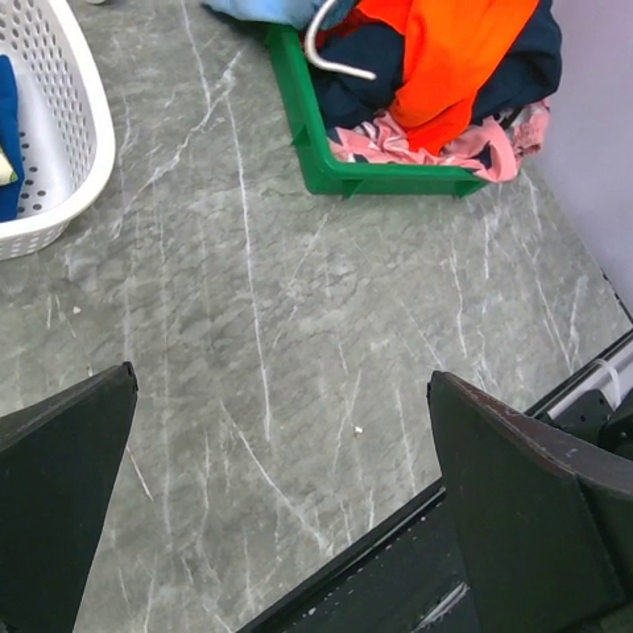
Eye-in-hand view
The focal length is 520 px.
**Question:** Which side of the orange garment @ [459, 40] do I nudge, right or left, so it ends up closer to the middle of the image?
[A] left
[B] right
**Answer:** [B] right

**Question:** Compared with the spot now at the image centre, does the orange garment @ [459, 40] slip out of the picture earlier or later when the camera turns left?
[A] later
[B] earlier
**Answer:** [B] earlier

